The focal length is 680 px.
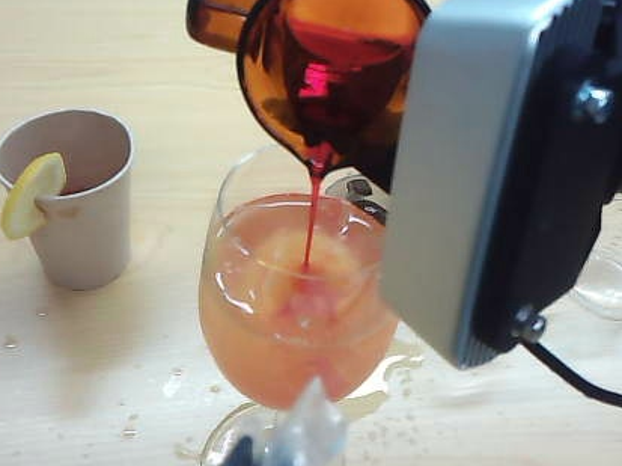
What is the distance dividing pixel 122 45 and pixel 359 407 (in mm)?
402

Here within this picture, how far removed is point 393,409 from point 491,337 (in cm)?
28.6

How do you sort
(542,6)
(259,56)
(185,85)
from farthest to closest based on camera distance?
(185,85) > (259,56) > (542,6)

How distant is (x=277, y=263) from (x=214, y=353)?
0.157 ft

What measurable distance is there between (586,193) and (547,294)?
2.3 centimetres

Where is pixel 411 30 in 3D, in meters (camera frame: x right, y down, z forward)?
(0.029, -0.057, 0.191)

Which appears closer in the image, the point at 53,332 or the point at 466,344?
the point at 466,344

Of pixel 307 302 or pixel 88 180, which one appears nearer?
pixel 307 302

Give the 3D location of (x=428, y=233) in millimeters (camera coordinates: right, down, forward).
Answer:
(22, 0, 127)

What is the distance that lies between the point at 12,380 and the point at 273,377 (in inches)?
8.61

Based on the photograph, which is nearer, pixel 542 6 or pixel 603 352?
pixel 542 6

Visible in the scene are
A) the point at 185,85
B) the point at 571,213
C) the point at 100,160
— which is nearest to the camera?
the point at 571,213

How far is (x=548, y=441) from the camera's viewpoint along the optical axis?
0.40 metres

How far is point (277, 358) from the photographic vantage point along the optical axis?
0.23 m

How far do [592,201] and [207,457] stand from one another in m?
0.30

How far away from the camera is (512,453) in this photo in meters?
0.40

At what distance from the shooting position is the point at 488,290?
12.6cm

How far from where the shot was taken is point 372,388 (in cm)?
41.4

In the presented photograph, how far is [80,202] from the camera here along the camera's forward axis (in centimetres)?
37.1

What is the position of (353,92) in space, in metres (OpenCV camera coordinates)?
(0.013, -0.042, 0.201)

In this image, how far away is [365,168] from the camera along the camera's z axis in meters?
0.21

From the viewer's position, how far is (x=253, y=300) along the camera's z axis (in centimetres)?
23.3

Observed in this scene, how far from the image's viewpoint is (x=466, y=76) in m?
0.11
